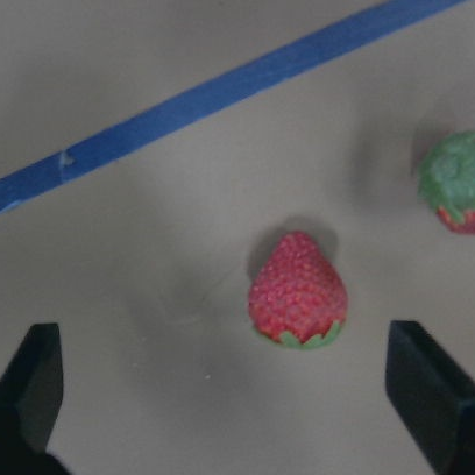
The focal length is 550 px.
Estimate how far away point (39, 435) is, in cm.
12.2
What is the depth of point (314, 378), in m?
0.217
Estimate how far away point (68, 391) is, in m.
0.198
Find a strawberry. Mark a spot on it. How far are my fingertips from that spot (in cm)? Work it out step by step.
Where the fingertips would meet: pixel (222, 335), depth ~ 15.9 cm
Strawberry: pixel (297, 306), depth ~ 16.5 cm
Ahead = object depth - fingertip depth = 16.5 - 15.9 = 0.6 cm
Right of the fingertips ~ 2.3 cm
Down from the fingertips ~ -0.7 cm
Distance = sqrt(ahead**2 + right**2 + down**2) = sqrt(0.6**2 + 2.3**2 + (-0.7)**2) = 2.5 cm
